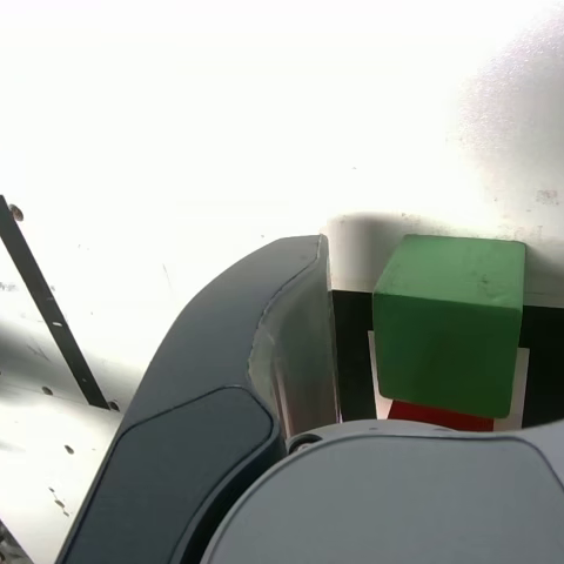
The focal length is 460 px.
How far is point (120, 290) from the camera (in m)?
0.24
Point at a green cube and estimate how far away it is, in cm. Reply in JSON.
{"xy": [448, 294], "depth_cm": 12.6}
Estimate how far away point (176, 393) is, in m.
0.08
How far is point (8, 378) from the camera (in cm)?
33.9
